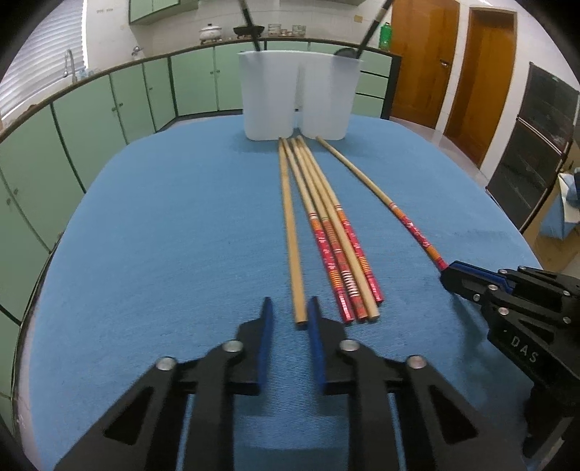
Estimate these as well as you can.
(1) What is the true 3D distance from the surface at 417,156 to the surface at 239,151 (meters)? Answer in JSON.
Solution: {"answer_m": 0.253}
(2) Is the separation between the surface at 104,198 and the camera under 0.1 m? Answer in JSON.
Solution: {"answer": false}
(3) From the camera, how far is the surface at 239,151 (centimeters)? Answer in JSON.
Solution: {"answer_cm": 24.0}
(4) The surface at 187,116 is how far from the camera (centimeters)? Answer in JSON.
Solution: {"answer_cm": 177.2}
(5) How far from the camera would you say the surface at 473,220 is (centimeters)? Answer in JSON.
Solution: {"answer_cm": 18.9}
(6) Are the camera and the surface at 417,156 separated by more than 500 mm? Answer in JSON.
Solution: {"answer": false}
